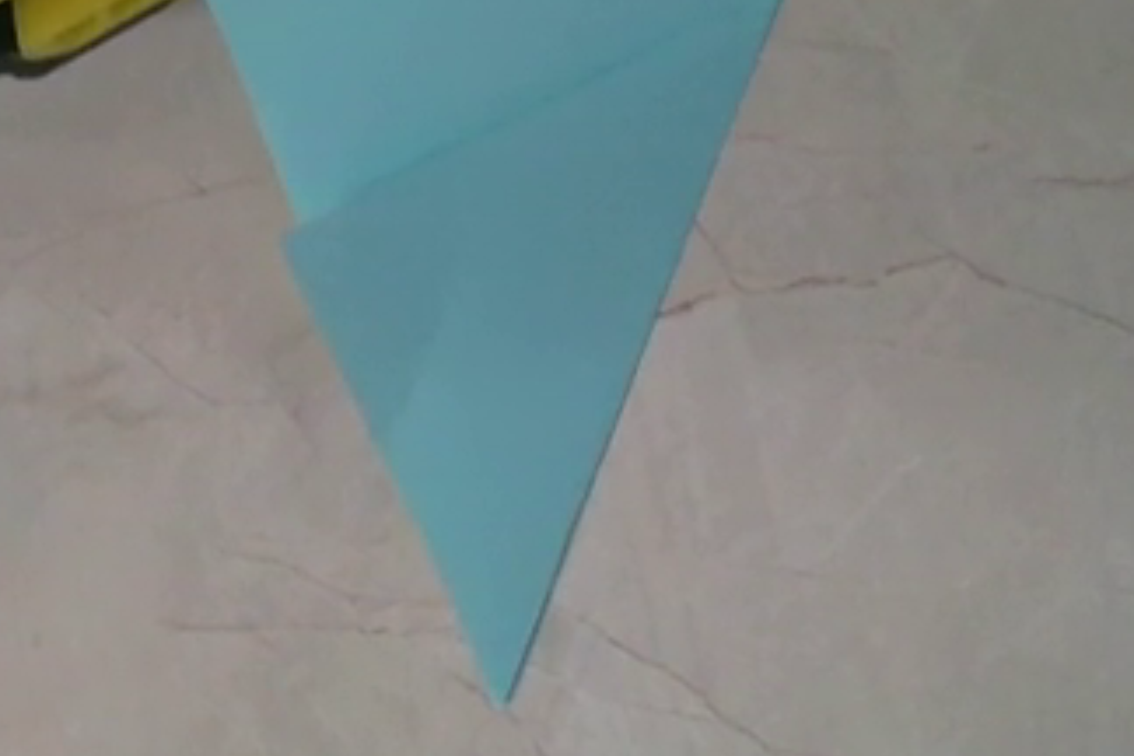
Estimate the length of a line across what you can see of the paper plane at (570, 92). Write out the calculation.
True size ≈ 9.9 cm
Endpoints: (290, 214), (779, 2)
Size in pixels = √((779 − 290)² + (214 − 2)²) = 533 px
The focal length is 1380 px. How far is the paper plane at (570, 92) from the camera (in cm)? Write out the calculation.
Depth = focal length × true size / size in pixels = 1380 × 9.9 / 533 = 25.6 cm
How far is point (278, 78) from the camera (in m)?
0.265
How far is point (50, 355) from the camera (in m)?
0.344
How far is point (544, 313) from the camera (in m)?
0.257
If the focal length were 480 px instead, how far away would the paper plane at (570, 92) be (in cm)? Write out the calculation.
Depth = focal length × true size / size in pixels = 480 × 9.9 / 533 = 8.9 cm
